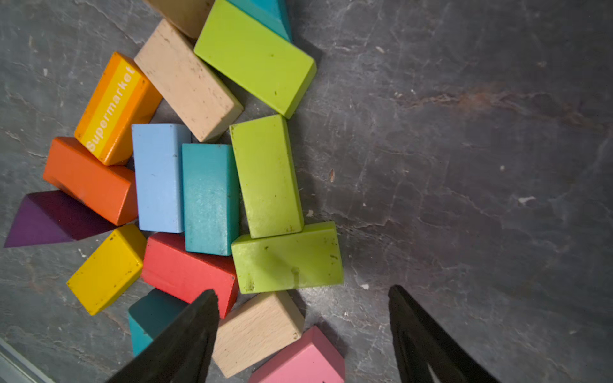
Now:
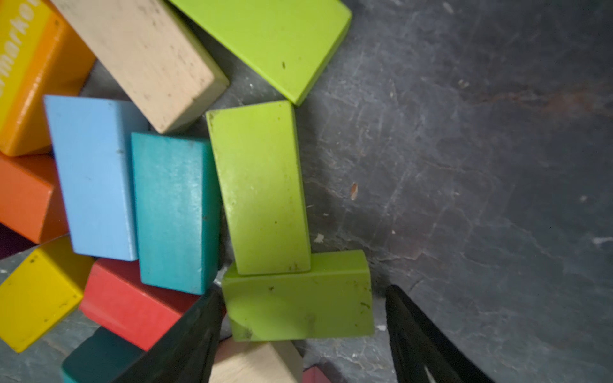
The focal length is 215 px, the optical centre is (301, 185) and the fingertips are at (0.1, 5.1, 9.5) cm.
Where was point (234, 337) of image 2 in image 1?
[241, 290]
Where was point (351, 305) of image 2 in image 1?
[324, 258]
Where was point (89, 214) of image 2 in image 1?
[152, 200]
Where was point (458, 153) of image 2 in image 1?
[403, 141]
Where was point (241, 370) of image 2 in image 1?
[255, 320]
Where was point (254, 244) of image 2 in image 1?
[261, 213]
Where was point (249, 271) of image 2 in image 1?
[259, 235]
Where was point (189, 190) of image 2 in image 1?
[218, 178]
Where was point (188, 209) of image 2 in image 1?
[217, 191]
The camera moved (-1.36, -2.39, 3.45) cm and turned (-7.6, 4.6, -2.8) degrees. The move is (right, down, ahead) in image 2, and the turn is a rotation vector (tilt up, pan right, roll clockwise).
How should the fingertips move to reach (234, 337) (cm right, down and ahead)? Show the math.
Same point in image 1: (241, 290)
Lens distortion: small
Corrected for the turn = (241, 290) rotated by (7.6, -4.6, 2.8) degrees = (221, 256)
Parallax in y = 256 - 337 = -81 px
Pixels from centre = 256 - 185 = 71 px
Depth = (focal length * move down - pixels from centre * move ahead) / parallax = (215 * (-2.39) - 71 * 3.45) / (-81) = (-513.85 - 244.95) / (-81) = -758.8 / (-81) = 9.4 cm
Right of the camera: about -2.9 cm
Down from the camera: about 6.2 cm
Offset = (right, down, depth) - fingertips = (-2.9, 6.2, 9.4) - (0.1, 5.1, 9.5) = (-3.0, 1.1, -0.1) cm
Between the fingers? maybe
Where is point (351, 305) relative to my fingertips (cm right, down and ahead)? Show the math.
Same point in image 1: (324, 258)
Lens distortion: small
Corrected for the turn = (324, 258) rotated by (7.6, -4.6, 2.8) degrees = (303, 228)
Parallax in y = 228 - 305 = -77 px
Pixels from centre = 228 - 185 = 43 px
Depth = (focal length * move down - pixels from centre * move ahead) / parallax = (215 * (-2.39) - 43 * 3.45) / (-77) = (-513.85 - 148.35) / (-77) = -662.2 / (-77) = 8.6 cm
Right of the camera: about 2.0 cm
Down from the camera: about 4.5 cm
Offset = (right, down, depth) - fingertips = (2.0, 4.5, 8.6) - (0.1, 5.1, 9.5) = (1.9, -0.6, -0.9) cm
Between the fingers? yes
